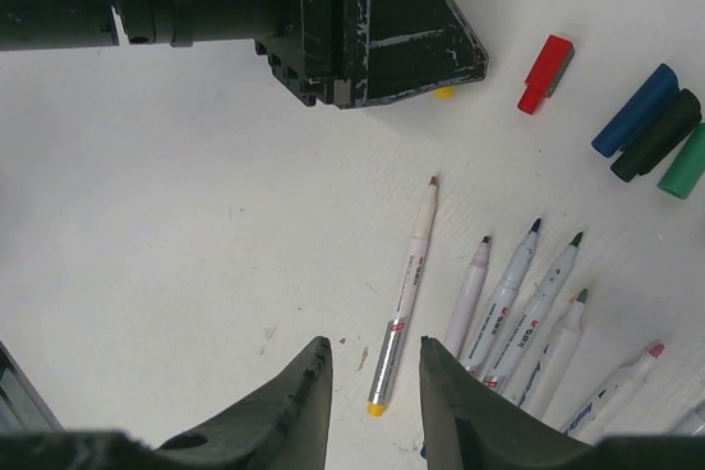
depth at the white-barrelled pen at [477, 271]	24.9 centimeters.
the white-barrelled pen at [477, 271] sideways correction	4.9 centimeters right.
